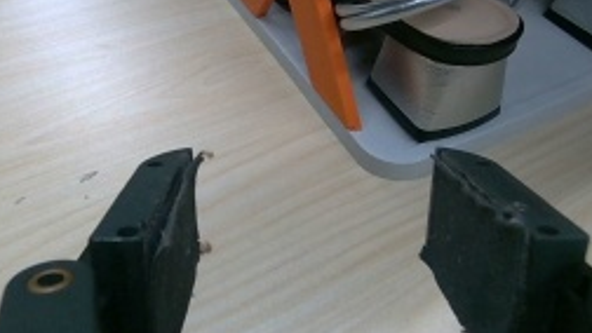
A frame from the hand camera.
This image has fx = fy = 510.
**The spot at (17,127) nearer to the lens than the spot at (416,327)? (yes/no)**
No

**Are the camera and the spot at (412,52) separated by more than 51cm? (yes/no)**
No

**What's the camera's distance to the spot at (45,26)?**
32.4cm

**checking depth order, the spot at (167,327) or the spot at (207,137) nearer the camera?**
The spot at (167,327)

**What is the distance between the camera and the spot at (485,327)?**
8.4cm

**Taking depth into account, what's the distance between the spot at (167,327) and the spot at (416,327)?**
14.3cm

